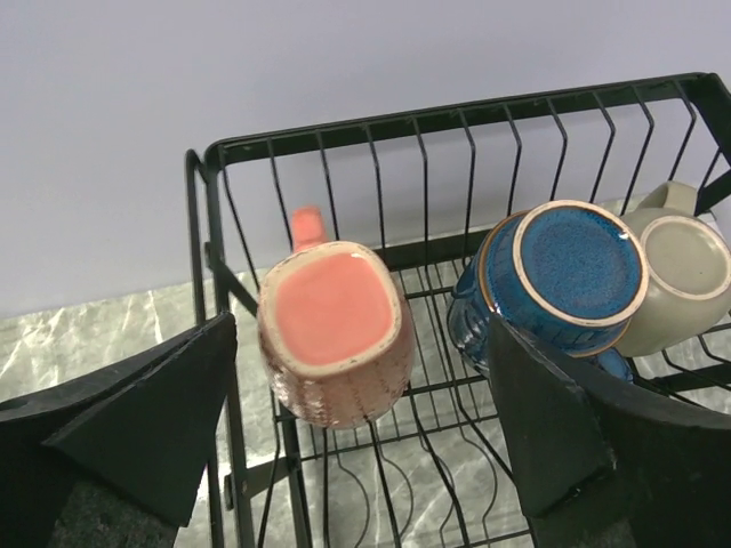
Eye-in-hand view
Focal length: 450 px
Give me the depth of the surface at 199,49. (in cm)
In camera coordinates, the surface at 199,49 has a depth of 21.7 centimetres.
If I drew a straight line from the surface at 620,507 to the surface at 199,49, how long would it be, in cm?
A string stretched from the surface at 620,507 to the surface at 199,49 would measure 24.1 centimetres.
Depth estimate for the surface at 323,129, please. (in cm)
In camera coordinates, the surface at 323,129 has a depth of 21.1 centimetres.
Please compute the straight-line distance between the dish rack at 458,113 and the orange-pink mug at 334,329. (in cm)
Going straight from the dish rack at 458,113 to the orange-pink mug at 334,329 covers 13.0 centimetres.
How far apart are the surface at 579,222 and the surface at 323,129 in real space, point to point, in cm?
The surface at 579,222 and the surface at 323,129 sit about 12.0 centimetres from each other.
camera to the dish rack at 458,113 distance pls
(in cm)
The dish rack at 458,113 appears at a camera distance of 21.4 centimetres.
